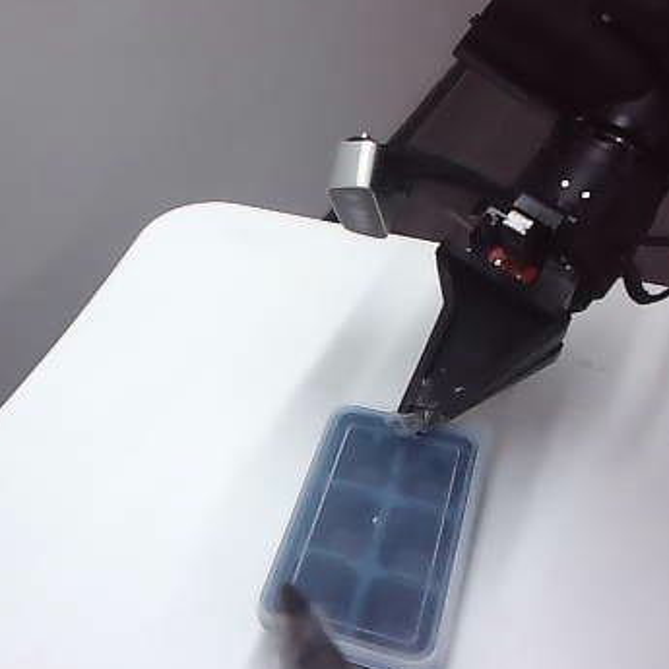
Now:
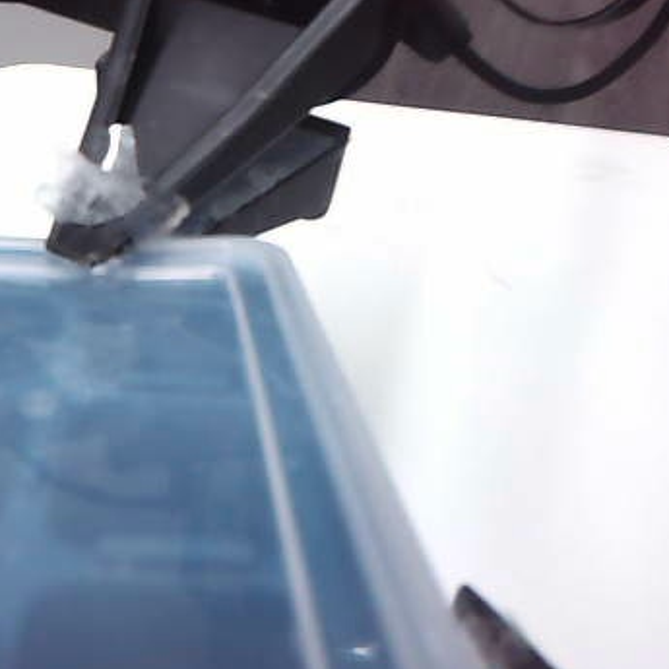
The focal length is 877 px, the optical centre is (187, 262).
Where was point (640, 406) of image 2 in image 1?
out of view
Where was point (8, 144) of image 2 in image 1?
[200, 266]
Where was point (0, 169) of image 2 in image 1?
[193, 288]
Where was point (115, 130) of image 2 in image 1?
moved
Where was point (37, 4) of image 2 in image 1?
moved
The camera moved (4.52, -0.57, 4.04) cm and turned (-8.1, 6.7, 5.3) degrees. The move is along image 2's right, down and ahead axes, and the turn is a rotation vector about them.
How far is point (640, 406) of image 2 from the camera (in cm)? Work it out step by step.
Same point in image 1: out of view, so can't triangulate
Depth by eye ≈ 34.2 cm
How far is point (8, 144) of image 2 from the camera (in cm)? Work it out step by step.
Same point in image 1: (200, 266)
Lens distortion: small
With the camera's turn undone = (200, 266) rotated by (8.1, -6.7, -5.3) degrees = (91, 145)
Shift in x = 91 - 8 = 83 px
Pixels from centre = 91 - 187 = -96 px
Depth = (focal length * move right - pixels from centre * move ahead) / shift = (877 * 4.52 - (-96) * 4.04) / 83 = (3964.04 - (-387.84)) / 83 = 4351.88 / 83 = 52.4 cm
